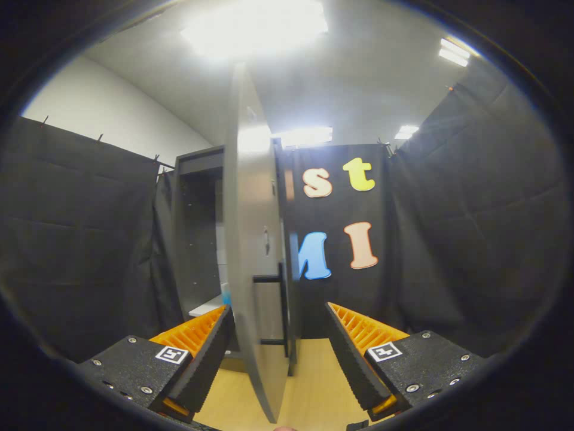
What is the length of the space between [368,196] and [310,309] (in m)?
0.77

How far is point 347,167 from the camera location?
1.13m

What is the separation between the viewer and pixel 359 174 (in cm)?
109.6

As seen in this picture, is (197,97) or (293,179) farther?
(197,97)

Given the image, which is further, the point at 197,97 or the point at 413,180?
the point at 197,97

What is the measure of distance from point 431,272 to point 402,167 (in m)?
0.63

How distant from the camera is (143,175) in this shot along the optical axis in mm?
1137

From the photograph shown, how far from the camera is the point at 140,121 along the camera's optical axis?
1.40m

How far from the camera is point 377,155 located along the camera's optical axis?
3.626 ft

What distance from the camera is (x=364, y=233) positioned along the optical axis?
3.172ft

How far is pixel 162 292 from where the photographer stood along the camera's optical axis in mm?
965

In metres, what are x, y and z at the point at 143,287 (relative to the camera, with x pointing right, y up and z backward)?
(-0.916, -0.513, -0.921)

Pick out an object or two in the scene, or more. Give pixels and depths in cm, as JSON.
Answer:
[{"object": "dark cabinet", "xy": [199, 233], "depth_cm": 70.1}]

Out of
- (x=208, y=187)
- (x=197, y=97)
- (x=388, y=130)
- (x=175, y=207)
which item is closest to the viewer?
(x=175, y=207)

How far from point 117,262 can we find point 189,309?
740 millimetres

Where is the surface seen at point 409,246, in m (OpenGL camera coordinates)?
(0.593, -0.167, -0.806)

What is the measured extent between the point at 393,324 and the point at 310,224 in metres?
0.79

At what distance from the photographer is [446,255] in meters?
0.60
